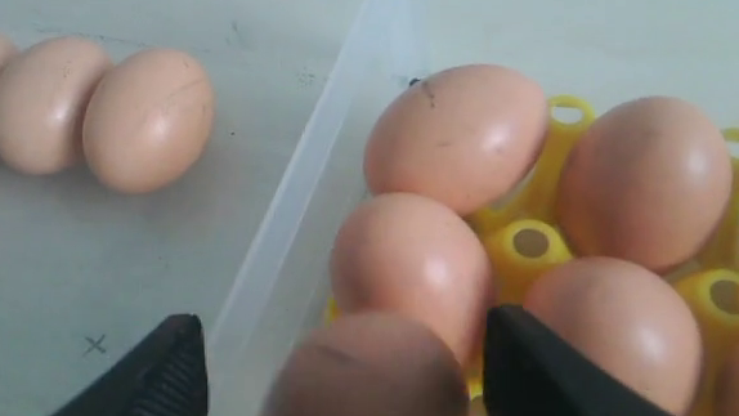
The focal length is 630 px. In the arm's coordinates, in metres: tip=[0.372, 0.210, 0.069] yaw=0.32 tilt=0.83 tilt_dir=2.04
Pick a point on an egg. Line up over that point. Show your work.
Egg: pixel (363, 412)
Spot straight below the gripper: (343, 358)
Error right in the picture ≈ 0.005 m
Error up in the picture ≈ -0.011 m
Picture right, in the arm's axes = (cos(yaw), sin(yaw)) = (cos(0.32), sin(0.32)) = (0.949, 0.315)
Picture up, in the arm's axes = (-sin(yaw), cos(yaw)) = (-0.315, 0.949)
Move = error right × picture right + error up × picture up = 0.005 × (0.949, 0.315) + (-0.011) × (-0.315, 0.949) = (0.008, -0.009) m
Target = tip + move = (0.372, 0.210) + (0.008, -0.009) = (0.380, 0.201) m
Distance to move = √(0.008² + (-0.009)²) = 0.012 m
Already lined up (within 0.02 m)? 0.012 < 0.02, so yes
